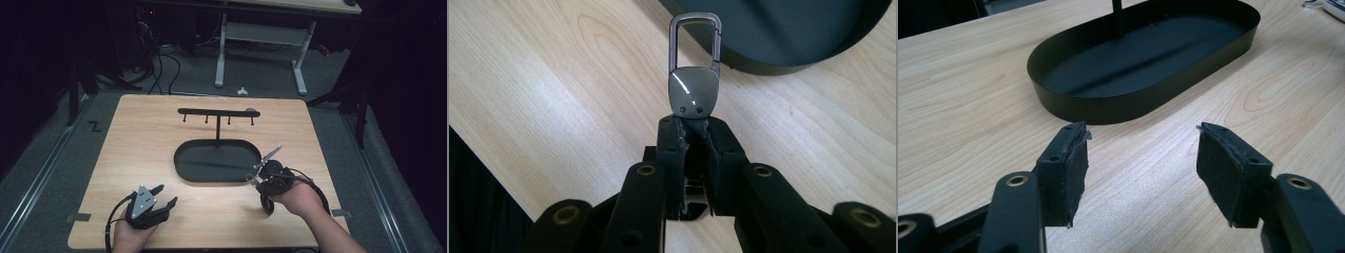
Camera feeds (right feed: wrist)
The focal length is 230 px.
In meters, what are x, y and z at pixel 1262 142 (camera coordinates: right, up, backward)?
(0.109, -0.012, -0.176)

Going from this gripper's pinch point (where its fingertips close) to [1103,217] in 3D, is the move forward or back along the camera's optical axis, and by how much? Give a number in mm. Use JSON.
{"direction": "forward", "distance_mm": 30}

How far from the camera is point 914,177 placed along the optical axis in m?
0.175

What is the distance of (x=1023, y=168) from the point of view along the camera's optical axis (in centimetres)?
17.4

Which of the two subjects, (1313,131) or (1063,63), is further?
(1063,63)

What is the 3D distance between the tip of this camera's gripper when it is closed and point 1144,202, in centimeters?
5.5

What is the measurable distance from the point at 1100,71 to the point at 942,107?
6.61 inches

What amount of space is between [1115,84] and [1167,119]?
7.1 centimetres

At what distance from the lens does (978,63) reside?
0.978 feet

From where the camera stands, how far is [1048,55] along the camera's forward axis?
262 millimetres

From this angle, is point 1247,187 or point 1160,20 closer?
point 1247,187

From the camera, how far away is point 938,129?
0.211 meters

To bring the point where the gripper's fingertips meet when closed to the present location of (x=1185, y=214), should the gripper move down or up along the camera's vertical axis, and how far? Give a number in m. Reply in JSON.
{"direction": "down", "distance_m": 0.047}

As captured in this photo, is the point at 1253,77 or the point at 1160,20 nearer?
the point at 1253,77

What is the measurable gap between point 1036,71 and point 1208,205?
0.204 meters

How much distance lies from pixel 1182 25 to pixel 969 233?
0.349m

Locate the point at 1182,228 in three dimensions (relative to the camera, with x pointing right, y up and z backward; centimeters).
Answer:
(3.6, -6.0, -13.6)

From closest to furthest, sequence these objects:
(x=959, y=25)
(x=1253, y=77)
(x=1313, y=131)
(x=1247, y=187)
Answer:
(x=1247, y=187) → (x=1313, y=131) → (x=1253, y=77) → (x=959, y=25)

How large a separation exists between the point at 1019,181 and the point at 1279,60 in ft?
0.967

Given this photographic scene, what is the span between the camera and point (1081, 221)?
143 mm

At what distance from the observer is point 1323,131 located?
0.180m

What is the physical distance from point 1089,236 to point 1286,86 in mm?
226

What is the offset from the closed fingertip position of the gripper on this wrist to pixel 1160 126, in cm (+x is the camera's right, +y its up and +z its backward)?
(2.3, 0.7, -8.2)

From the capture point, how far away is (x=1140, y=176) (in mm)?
162

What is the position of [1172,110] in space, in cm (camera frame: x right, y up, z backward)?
(4.6, 1.5, -20.9)

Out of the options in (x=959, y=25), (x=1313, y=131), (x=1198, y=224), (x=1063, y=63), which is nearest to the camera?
(x=1198, y=224)

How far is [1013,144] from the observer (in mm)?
192
